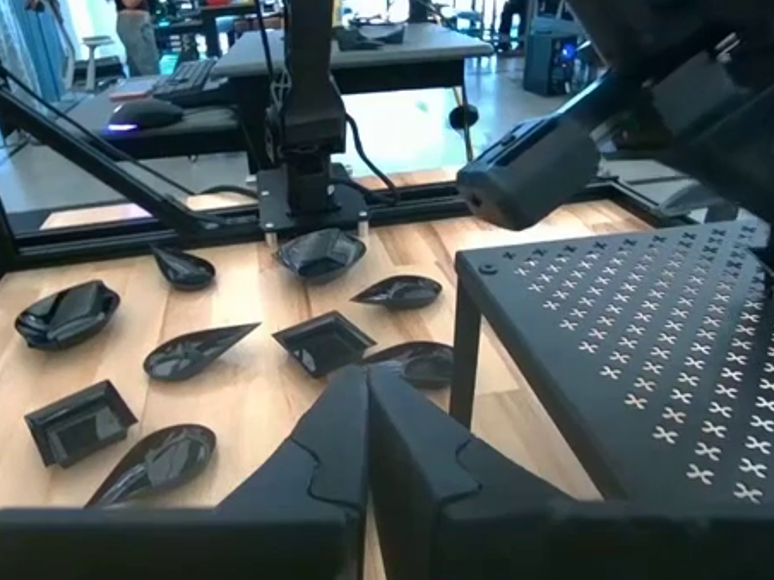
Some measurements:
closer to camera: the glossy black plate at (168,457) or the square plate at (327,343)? glossy black plate
